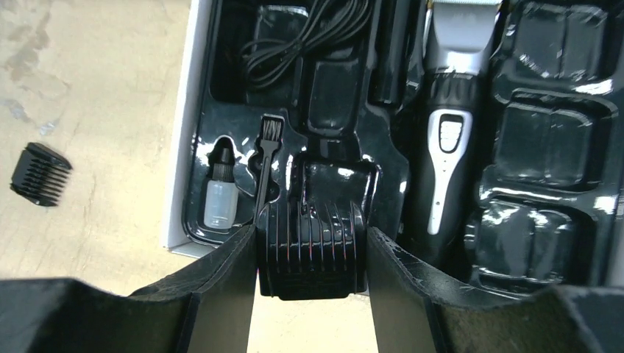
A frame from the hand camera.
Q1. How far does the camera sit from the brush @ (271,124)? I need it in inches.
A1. 8

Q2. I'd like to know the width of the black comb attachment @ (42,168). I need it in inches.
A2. 2

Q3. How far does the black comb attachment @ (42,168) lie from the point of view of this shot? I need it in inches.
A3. 11

